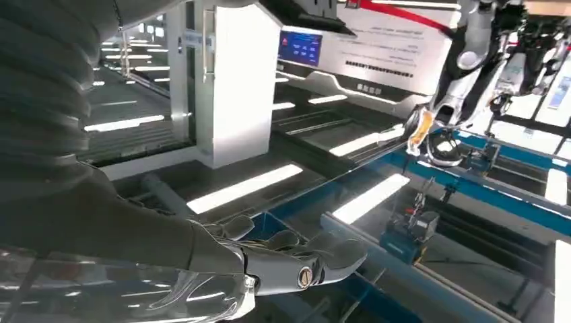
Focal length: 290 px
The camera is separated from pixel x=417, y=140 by 1.83 m.
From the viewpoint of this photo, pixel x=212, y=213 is 2.65 m away.
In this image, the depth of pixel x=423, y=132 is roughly 1.76 m.
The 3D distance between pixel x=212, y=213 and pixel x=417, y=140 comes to 1.80 m.
